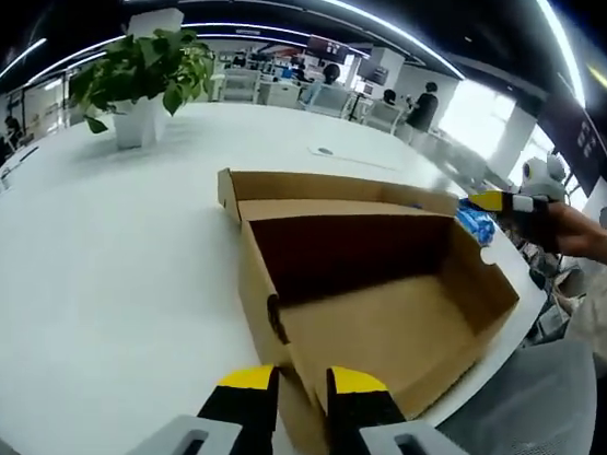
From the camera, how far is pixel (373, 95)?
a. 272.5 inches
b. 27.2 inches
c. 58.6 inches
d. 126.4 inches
d
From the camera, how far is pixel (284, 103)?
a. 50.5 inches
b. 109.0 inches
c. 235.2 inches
b
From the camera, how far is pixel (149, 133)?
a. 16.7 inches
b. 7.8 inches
a
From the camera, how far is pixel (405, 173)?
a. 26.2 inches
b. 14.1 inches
a
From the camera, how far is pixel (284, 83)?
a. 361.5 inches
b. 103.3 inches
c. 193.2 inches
b
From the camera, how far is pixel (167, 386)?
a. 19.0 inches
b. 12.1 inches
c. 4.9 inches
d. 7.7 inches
c
